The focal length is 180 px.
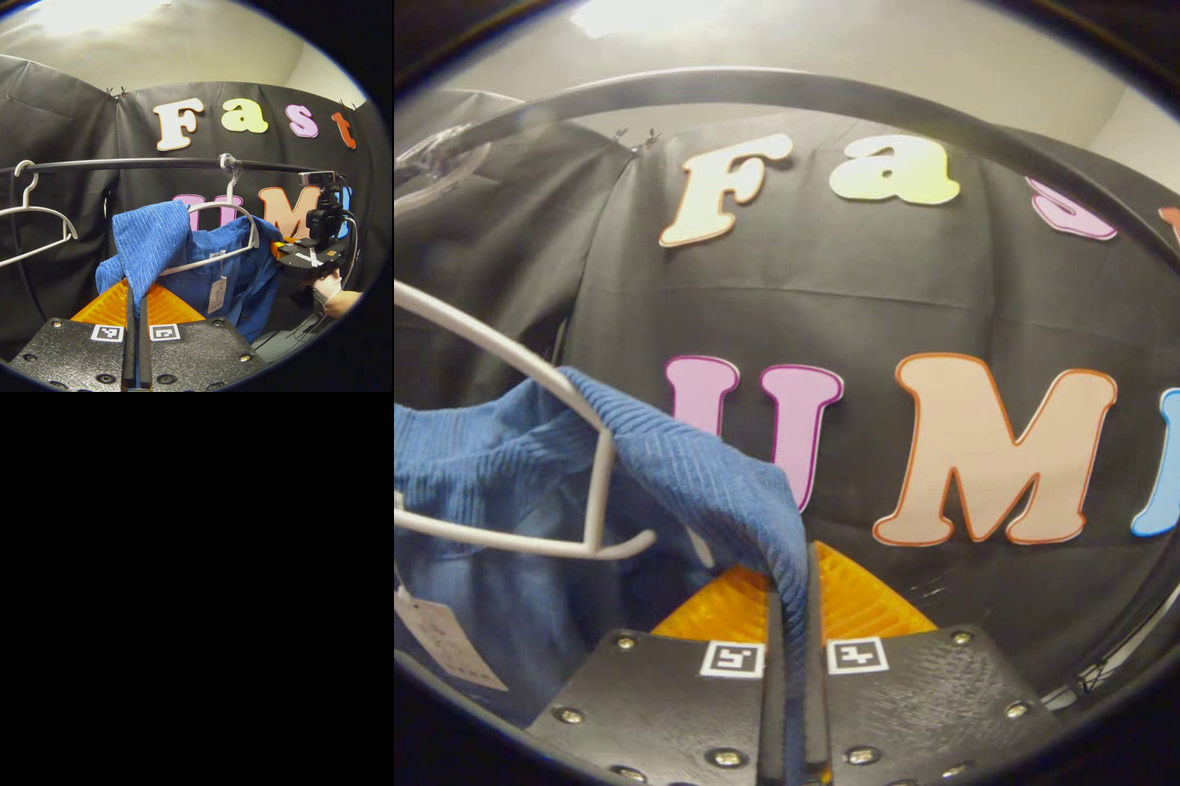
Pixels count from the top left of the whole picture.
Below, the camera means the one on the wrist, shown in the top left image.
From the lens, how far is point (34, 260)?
0.37m

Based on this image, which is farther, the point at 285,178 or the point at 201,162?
the point at 285,178

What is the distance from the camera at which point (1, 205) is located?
0.26m

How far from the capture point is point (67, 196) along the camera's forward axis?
1.839 feet

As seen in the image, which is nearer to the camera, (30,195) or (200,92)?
(30,195)

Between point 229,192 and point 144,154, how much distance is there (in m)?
0.67

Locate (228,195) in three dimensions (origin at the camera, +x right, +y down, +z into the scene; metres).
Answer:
(0.053, 0.000, 0.278)

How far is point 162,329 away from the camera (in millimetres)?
60

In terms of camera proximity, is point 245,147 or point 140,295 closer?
point 140,295

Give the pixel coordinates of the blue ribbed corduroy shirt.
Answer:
(151, 245)

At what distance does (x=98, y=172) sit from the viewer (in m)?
0.72

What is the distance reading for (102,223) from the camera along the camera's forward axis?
2.518ft

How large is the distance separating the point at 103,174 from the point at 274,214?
80.7cm

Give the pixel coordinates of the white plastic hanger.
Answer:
(229,204)

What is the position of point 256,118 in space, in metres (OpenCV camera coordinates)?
(0.326, -0.406, 0.738)

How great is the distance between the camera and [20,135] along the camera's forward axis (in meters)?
0.32

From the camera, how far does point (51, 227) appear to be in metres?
0.47

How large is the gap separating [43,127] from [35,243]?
499mm

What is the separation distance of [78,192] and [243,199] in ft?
2.34
